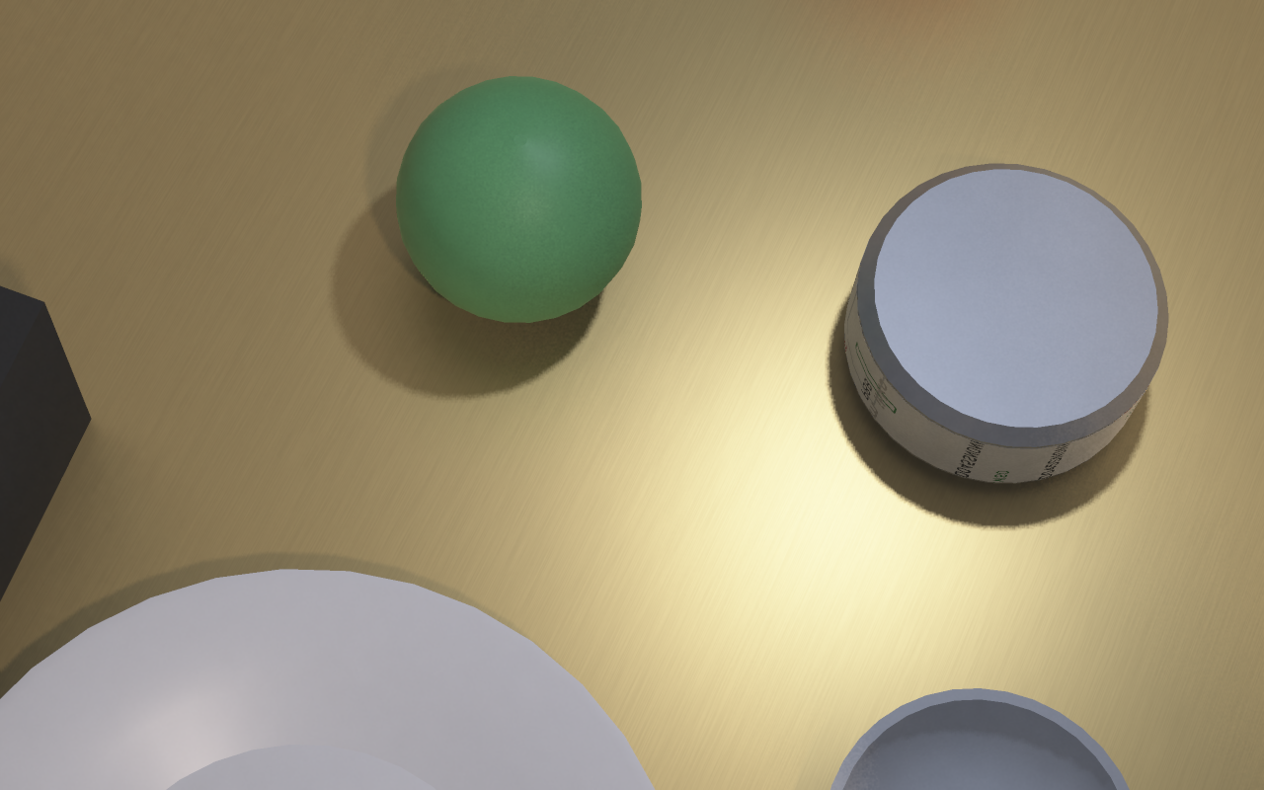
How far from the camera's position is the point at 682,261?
68.8 cm

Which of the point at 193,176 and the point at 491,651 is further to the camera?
the point at 193,176

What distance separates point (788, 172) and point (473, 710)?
18.7 centimetres

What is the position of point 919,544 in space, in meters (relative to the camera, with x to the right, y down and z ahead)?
(0.078, 0.041, 0.658)

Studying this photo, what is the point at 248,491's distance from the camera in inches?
25.75

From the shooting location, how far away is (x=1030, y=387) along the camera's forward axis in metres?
0.64

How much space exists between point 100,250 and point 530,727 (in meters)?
0.19

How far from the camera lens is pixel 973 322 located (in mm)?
646

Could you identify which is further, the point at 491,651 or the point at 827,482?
the point at 827,482

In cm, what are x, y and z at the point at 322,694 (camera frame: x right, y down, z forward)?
(-8.0, 7.7, 62.4)

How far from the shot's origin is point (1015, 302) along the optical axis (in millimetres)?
649

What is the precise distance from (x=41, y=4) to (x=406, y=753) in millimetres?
253

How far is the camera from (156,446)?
658 millimetres

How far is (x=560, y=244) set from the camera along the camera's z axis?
0.63 metres

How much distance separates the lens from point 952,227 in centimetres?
65.7

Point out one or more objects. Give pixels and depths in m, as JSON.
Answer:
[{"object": "ball", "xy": [518, 199], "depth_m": 0.622}]

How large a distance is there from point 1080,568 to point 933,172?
0.413ft
